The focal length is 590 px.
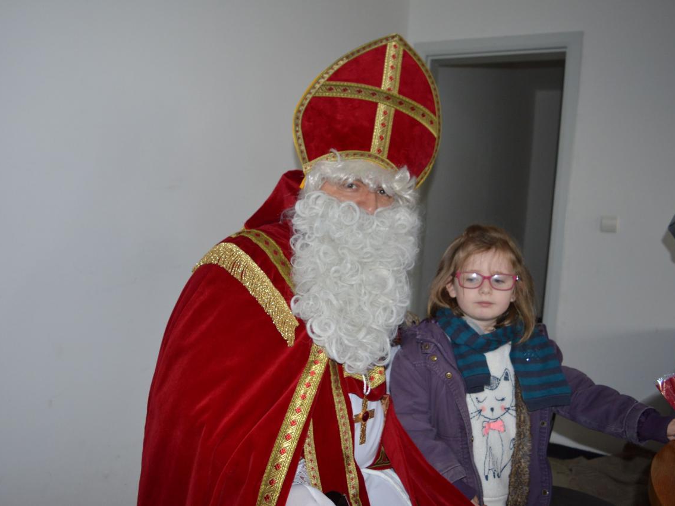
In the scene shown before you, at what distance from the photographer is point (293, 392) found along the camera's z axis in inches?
59.6

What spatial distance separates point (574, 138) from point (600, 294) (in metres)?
1.02

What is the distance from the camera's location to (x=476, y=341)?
1.83 meters

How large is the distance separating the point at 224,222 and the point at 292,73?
36.7 inches

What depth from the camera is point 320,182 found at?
1717 millimetres

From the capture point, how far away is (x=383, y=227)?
1678mm

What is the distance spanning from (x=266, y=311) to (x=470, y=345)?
2.18 ft

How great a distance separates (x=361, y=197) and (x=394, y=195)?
0.12 metres

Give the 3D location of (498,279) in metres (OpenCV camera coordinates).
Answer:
(0.49, 0.08, 1.83)

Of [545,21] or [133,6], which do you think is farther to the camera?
[545,21]

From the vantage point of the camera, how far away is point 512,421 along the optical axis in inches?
72.6

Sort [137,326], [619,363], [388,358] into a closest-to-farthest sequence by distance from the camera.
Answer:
[388,358]
[137,326]
[619,363]

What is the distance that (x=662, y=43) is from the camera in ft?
11.8

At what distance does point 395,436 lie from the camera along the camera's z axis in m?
1.73

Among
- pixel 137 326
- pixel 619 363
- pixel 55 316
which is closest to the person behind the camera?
pixel 55 316

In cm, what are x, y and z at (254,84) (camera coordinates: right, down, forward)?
(-40, -82, 287)

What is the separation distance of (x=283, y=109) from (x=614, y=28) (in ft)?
7.14

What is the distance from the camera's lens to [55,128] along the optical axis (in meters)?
1.96

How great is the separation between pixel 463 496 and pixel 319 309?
0.66m

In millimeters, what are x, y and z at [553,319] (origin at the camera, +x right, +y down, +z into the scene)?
(1433, 442, 3981)

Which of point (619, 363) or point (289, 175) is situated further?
point (619, 363)

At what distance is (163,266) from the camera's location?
249 centimetres

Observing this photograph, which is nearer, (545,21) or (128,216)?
(128,216)
